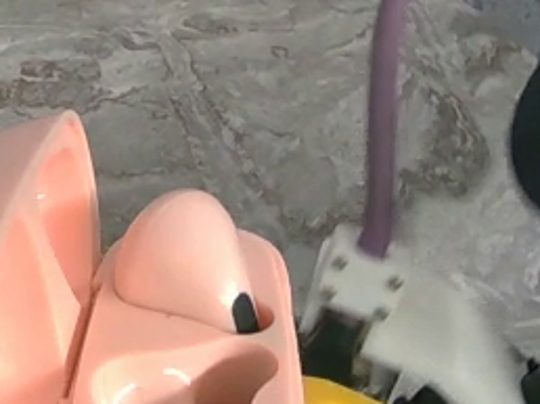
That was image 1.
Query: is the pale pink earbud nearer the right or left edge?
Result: left
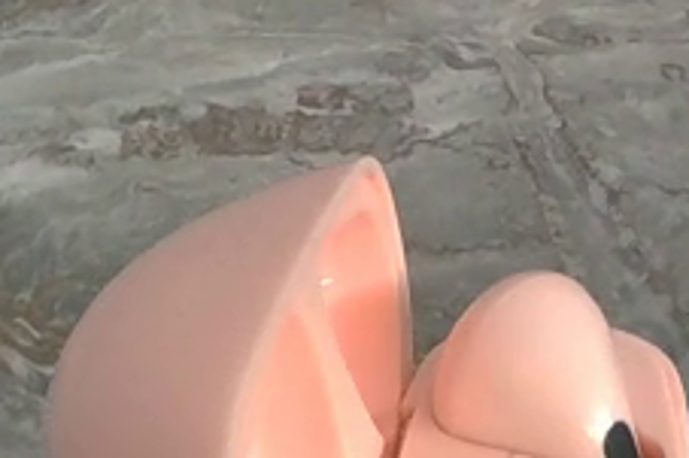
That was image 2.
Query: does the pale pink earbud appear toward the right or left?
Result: right
